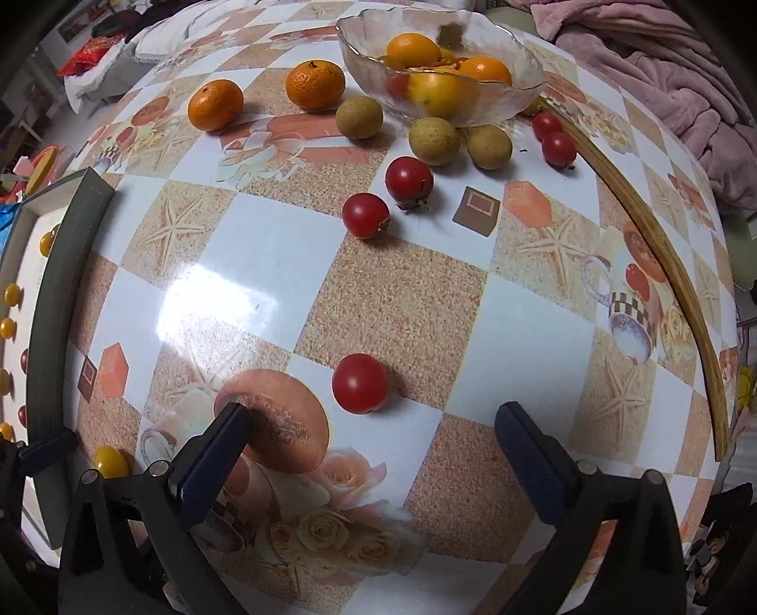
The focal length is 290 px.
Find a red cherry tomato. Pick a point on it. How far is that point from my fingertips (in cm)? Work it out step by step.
Where the fingertips would meet: at (374, 403), depth: about 12.9 cm
Red cherry tomato: at (361, 383), depth: about 9.6 cm
Ahead = object depth - fingertip depth = 9.6 - 12.9 = -3.3 cm
Right of the fingertips: about -0.5 cm
Down from the fingertips: about -1.6 cm
Distance = sqrt(ahead^2 + right^2 + down^2) = sqrt((-3.3)^2 + (-0.5)^2 + (-1.6)^2) = 3.7 cm
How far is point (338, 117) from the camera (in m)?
0.124
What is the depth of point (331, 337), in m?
0.118
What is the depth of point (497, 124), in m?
0.144
